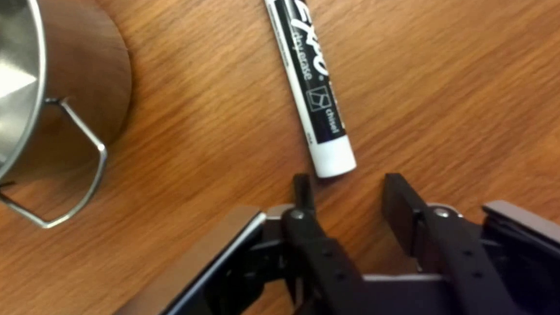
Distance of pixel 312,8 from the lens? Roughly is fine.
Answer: 17 centimeters from the camera.
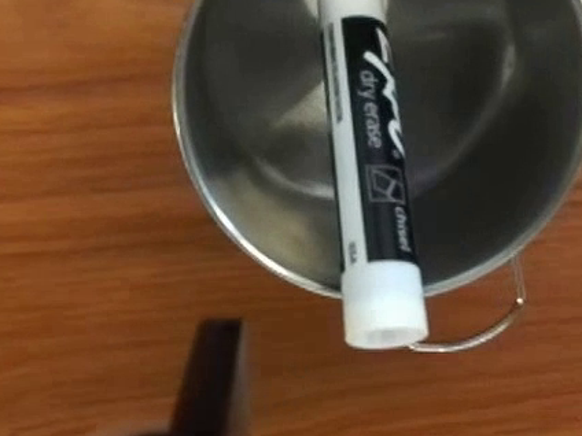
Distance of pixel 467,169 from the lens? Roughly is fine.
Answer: 27 centimeters from the camera.
